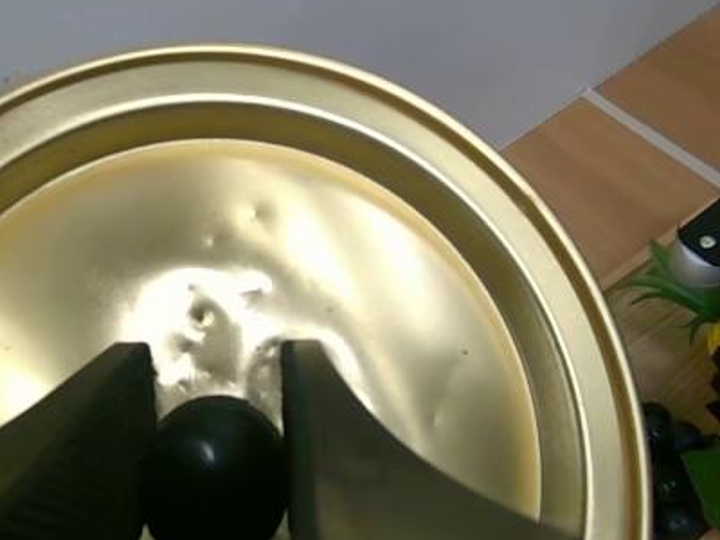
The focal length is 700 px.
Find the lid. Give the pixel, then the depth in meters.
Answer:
[305,211], 0.175 meters

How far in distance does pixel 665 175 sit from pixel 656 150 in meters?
0.027

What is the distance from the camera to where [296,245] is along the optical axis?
0.173 m

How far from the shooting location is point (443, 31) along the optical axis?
0.468 meters

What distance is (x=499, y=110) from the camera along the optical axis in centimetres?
57.9

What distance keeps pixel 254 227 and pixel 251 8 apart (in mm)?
228

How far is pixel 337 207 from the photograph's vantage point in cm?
17.6

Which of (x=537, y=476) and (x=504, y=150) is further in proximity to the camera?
(x=504, y=150)

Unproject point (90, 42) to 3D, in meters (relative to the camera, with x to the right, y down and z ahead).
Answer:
(-0.127, -0.107, 0.313)

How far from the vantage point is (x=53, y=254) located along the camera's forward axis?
16.3cm

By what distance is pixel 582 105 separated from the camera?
63.9 centimetres

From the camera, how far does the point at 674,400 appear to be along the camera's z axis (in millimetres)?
485

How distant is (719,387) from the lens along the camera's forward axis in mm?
405

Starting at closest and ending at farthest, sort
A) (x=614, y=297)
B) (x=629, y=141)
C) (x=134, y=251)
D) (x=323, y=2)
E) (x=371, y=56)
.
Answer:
1. (x=134, y=251)
2. (x=323, y=2)
3. (x=371, y=56)
4. (x=614, y=297)
5. (x=629, y=141)

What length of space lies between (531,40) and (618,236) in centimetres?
16.7

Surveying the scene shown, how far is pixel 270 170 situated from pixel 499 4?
0.368 meters

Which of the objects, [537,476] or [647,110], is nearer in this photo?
[537,476]

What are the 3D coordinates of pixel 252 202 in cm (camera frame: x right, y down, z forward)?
(-2.7, -1.7, 17.3)
